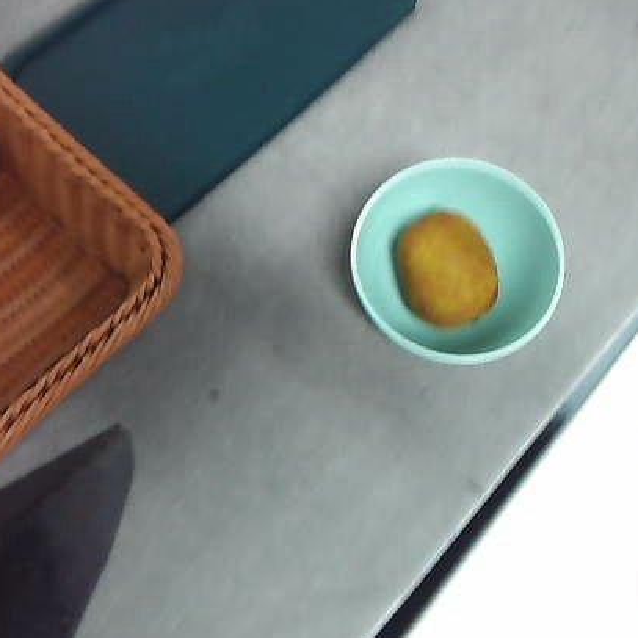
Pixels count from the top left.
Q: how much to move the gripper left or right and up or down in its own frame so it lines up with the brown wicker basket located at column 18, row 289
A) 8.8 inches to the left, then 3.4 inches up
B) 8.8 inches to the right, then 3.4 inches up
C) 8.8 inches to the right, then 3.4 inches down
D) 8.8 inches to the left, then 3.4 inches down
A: D
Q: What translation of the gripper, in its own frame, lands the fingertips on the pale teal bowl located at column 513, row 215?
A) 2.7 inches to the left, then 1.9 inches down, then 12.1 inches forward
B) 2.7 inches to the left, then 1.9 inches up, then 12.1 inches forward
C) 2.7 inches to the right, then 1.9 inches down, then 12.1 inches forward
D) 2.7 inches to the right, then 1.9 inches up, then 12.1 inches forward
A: C
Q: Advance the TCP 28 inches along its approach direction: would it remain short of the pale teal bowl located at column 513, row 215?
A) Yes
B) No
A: B
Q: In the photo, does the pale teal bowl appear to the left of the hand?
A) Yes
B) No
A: B
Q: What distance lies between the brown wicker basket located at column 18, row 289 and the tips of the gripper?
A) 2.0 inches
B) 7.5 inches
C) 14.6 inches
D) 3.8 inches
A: C
